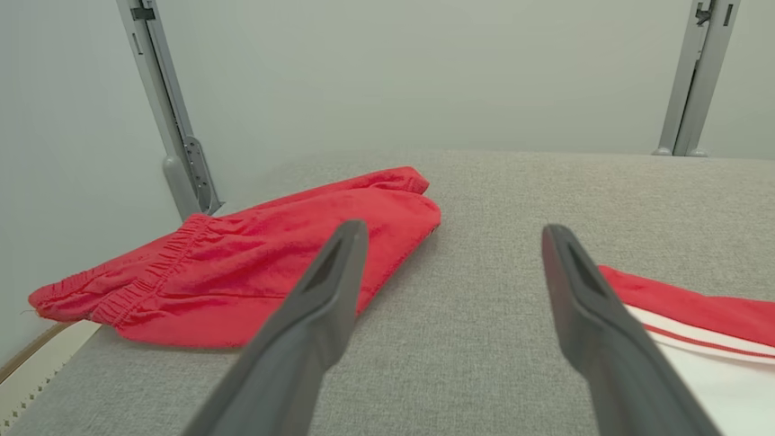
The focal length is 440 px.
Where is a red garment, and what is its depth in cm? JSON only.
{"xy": [191, 292], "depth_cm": 28.8}
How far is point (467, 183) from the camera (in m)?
0.435
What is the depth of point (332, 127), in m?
0.894
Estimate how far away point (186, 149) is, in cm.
91.2
